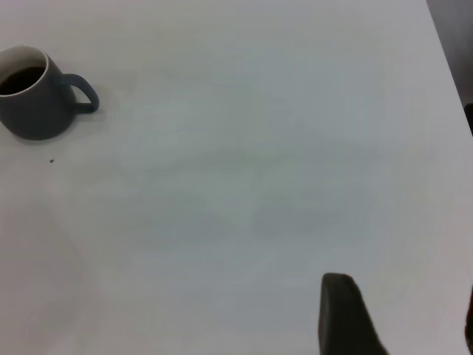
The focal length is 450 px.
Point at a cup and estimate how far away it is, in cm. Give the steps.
Location: (32, 103)
Endpoints: (49, 57), (49, 138)
Size in the image = 138 − 57 = 81 px
Physical size ≈ 10.3 cm
Depth = focal length × physical size ÷ size in the image = 450 × 10.3 ÷ 81 = 57.2 cm
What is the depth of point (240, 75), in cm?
62.3
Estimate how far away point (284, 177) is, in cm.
53.9
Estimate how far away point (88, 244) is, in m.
0.505
